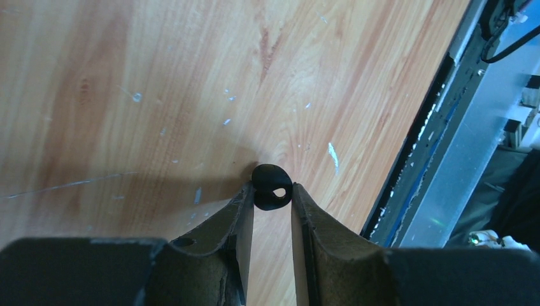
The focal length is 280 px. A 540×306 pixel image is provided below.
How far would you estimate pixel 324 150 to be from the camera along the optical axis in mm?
189

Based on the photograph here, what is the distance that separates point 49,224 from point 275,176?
9.4 cm

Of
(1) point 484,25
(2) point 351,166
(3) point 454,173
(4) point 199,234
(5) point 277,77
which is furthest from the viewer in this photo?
(3) point 454,173

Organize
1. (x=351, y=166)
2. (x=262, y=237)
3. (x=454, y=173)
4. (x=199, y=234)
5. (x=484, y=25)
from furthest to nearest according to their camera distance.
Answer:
(x=454, y=173) > (x=484, y=25) > (x=351, y=166) > (x=262, y=237) > (x=199, y=234)

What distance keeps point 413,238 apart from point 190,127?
0.459 metres

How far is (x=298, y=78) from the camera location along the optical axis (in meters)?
0.147

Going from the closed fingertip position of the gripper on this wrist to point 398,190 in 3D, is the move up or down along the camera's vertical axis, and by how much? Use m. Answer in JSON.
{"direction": "down", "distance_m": 0.023}

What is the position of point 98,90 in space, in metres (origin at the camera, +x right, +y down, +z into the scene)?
(-0.058, -0.021, 0.089)

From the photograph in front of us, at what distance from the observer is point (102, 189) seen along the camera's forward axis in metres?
0.102

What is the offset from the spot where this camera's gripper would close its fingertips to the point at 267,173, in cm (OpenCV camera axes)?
(-0.2, -0.8, -0.4)

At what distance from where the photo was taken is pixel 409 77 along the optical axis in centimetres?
23.3

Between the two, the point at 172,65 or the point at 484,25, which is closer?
the point at 172,65

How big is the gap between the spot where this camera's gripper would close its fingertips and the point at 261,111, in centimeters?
4.1

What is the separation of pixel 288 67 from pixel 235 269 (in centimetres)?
10.2

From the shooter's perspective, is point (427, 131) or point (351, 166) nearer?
point (351, 166)

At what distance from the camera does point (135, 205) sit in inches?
4.44

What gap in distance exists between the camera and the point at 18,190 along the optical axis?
0.279ft

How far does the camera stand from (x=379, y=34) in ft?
0.591

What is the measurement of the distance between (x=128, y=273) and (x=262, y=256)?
0.166 meters

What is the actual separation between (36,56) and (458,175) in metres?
0.599

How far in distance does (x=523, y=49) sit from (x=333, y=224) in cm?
62.3

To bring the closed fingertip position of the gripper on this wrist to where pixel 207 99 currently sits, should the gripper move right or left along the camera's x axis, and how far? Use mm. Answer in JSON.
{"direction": "left", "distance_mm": 27}

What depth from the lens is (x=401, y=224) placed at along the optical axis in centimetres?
37.2

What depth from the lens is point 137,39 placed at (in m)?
0.091

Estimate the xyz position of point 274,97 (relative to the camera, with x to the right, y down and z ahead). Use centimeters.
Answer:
(0.0, -3.0, 14.1)

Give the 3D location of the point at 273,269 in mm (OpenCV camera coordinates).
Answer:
(-1, 84, 204)

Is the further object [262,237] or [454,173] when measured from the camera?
[454,173]
